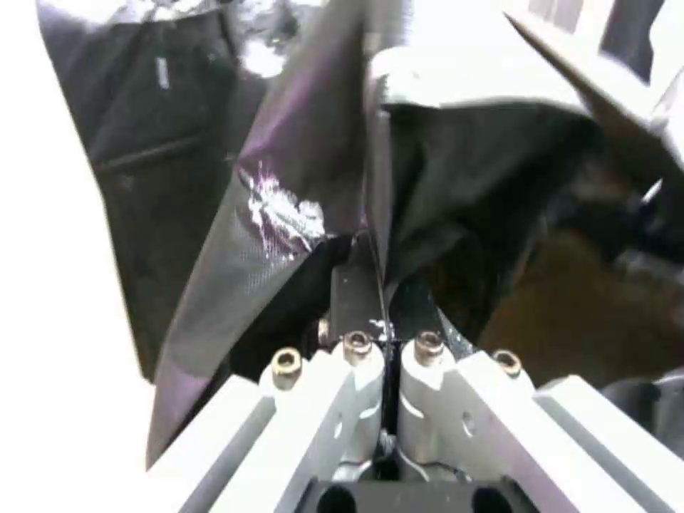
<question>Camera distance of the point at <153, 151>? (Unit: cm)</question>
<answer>Around 27 centimetres</answer>
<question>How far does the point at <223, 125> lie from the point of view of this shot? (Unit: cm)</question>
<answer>Around 29 centimetres</answer>
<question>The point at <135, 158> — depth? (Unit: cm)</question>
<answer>Around 27 centimetres</answer>
